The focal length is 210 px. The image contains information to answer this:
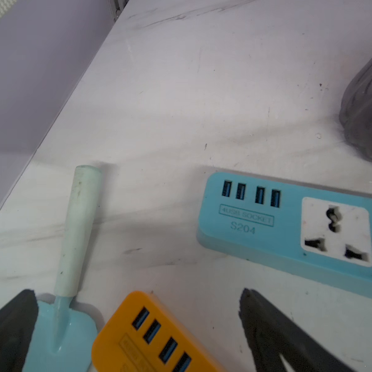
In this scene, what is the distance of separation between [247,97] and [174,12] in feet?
0.780

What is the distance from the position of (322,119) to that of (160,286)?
0.203 metres

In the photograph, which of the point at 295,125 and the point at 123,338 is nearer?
the point at 123,338

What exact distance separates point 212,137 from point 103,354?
191 mm

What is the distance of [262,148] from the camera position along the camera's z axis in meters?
0.212

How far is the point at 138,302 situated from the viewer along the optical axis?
0.431 ft

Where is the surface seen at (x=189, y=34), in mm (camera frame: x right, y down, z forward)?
(3, -215, 320)

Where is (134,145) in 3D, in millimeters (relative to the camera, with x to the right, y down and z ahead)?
(-59, -43, 226)

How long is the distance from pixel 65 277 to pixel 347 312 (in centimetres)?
19.1

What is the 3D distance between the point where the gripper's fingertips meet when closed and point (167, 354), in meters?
0.048

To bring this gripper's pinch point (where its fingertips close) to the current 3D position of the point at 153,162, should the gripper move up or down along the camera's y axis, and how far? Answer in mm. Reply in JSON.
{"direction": "up", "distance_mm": 72}

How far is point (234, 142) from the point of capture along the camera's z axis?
0.714ft

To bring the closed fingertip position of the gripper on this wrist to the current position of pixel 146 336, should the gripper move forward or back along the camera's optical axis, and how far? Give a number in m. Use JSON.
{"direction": "forward", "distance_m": 0.029}

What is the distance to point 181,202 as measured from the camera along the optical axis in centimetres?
19.1

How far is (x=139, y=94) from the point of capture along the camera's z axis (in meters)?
0.266

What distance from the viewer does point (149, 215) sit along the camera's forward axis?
0.187m

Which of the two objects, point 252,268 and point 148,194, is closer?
point 252,268

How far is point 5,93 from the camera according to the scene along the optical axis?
20.8 centimetres

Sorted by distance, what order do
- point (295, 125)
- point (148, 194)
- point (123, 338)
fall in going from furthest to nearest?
point (295, 125) > point (148, 194) > point (123, 338)

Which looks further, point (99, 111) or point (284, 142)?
point (99, 111)

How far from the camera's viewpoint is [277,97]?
241 mm

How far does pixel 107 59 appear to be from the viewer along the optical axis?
31.7 cm

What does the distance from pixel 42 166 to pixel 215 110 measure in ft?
0.696

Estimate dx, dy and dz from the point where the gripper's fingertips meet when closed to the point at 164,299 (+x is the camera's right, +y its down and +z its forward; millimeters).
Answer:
(3, 30, 63)

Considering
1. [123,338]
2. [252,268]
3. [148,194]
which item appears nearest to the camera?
[123,338]

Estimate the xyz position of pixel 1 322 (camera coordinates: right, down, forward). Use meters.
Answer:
(-0.064, 0.045, 0.062)

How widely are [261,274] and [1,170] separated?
0.285m
